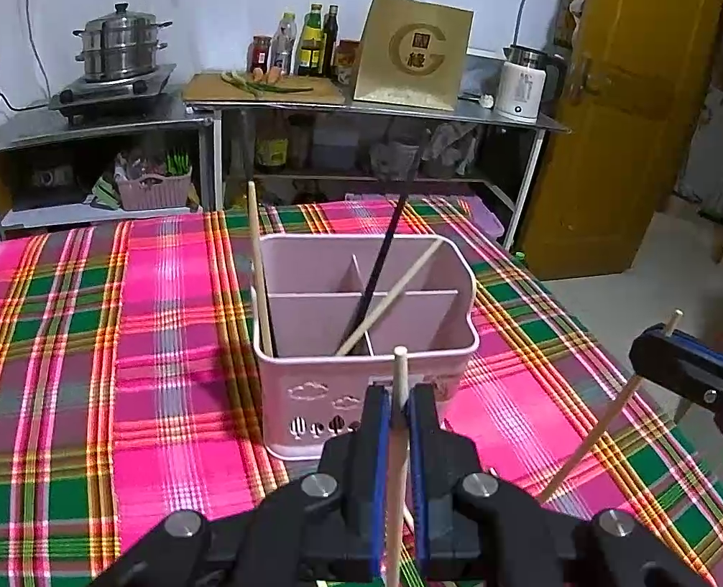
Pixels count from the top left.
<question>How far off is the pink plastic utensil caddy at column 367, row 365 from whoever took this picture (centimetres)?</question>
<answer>I'd say 27.1 centimetres.</answer>
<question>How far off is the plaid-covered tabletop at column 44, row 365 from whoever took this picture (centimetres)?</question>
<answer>I'd say 34.7 centimetres.</answer>
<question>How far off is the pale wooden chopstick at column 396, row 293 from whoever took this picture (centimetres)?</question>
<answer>I'd say 28.8 centimetres.</answer>
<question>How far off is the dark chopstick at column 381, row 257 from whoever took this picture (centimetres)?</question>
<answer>I'd say 28.3 centimetres.</answer>
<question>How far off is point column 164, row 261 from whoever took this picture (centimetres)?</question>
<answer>I'd say 49.9 centimetres.</answer>
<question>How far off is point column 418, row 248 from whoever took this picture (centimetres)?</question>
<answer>I'd say 33.7 centimetres.</answer>
